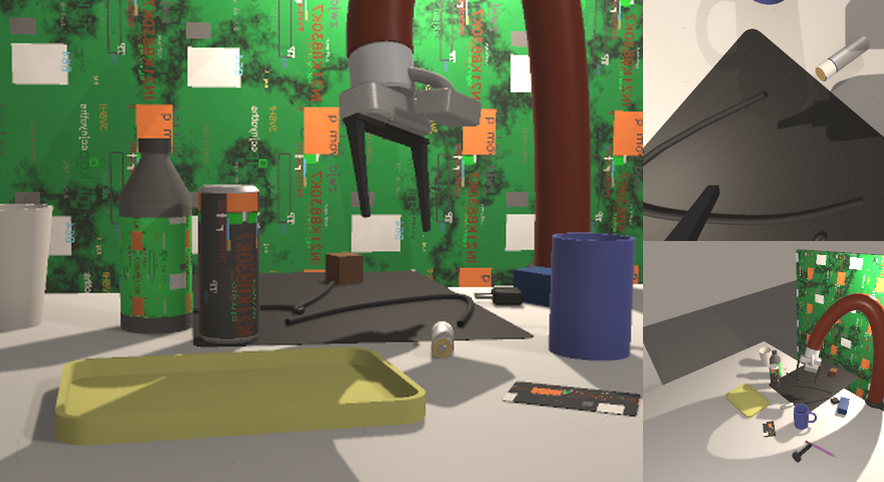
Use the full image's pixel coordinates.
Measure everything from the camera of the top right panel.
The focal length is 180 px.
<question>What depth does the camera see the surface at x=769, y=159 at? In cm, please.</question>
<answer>~19.1 cm</answer>
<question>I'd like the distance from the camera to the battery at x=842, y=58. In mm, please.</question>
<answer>~184 mm</answer>
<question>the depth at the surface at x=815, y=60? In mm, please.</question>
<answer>~200 mm</answer>
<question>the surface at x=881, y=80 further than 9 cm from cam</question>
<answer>Yes</answer>
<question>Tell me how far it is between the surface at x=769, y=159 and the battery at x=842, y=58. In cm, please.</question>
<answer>~13.1 cm</answer>
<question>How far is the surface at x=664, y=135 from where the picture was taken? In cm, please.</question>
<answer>~18.4 cm</answer>
